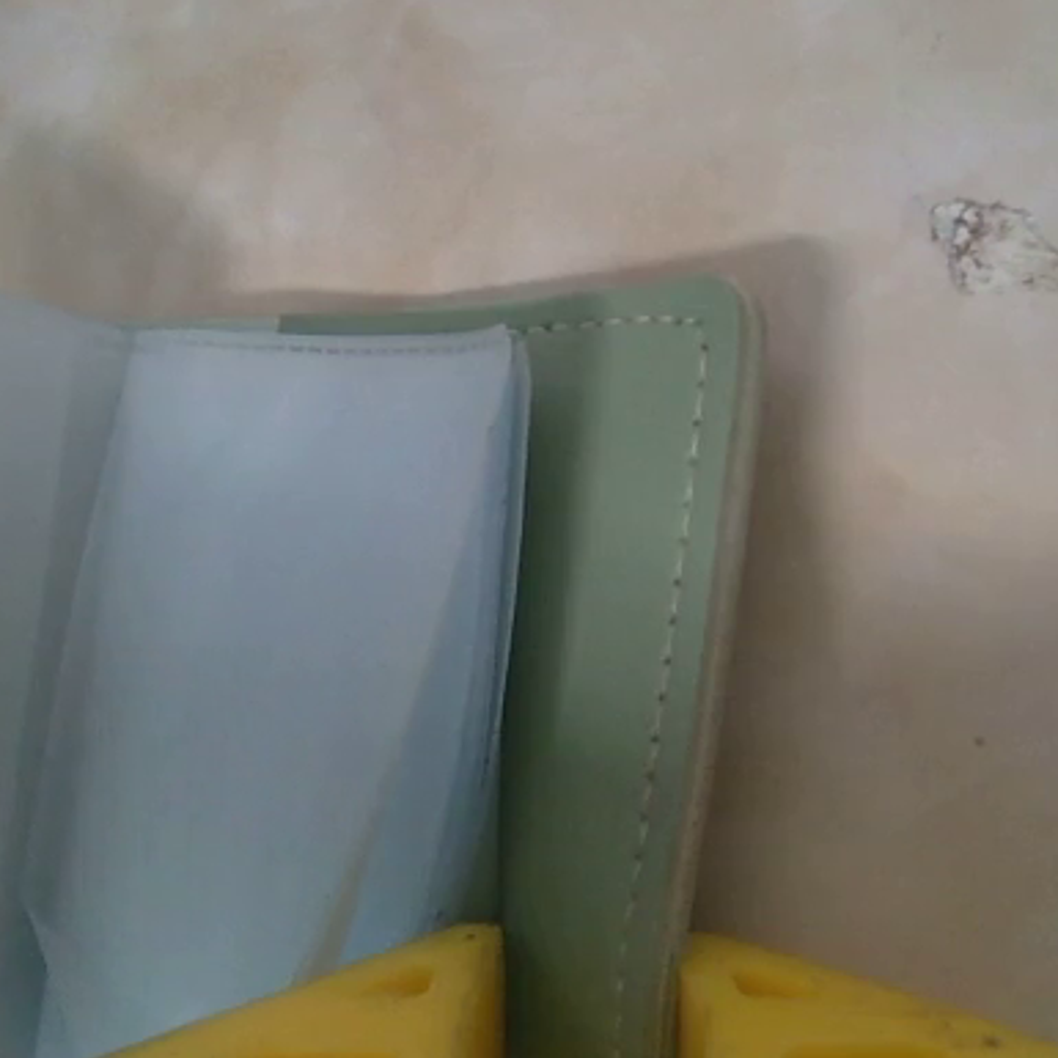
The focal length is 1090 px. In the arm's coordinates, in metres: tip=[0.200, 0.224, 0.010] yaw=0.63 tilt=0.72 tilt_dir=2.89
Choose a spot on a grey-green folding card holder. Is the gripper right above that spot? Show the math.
Grey-green folding card holder: pixel (625, 614)
Where the gripper would land: (590, 977)
Offset right in the image: about 0.007 m
Offset up in the image: about 0.031 m
Image right, in the arm's axes = (cos(yaw), sin(yaw)) = (cos(0.63), sin(0.63)) = (0.808, 0.589)
Image up, in the arm's axes = (-sin(yaw), cos(yaw)) = (-0.589, 0.808)
Move = offset right * image right + offset up * image up = 0.007 * (0.808, 0.589) + 0.031 * (-0.589, 0.808) = (-0.013, 0.029) m
Goal = tip + move = (0.200, 0.224) + (-0.013, 0.029) = (0.187, 0.253) m
Distance to move = sqrt((-0.013)^2 + 0.029^2) = 0.032 m
Lined up (within 0.02 m)? 0.032 >= 0.02, so no
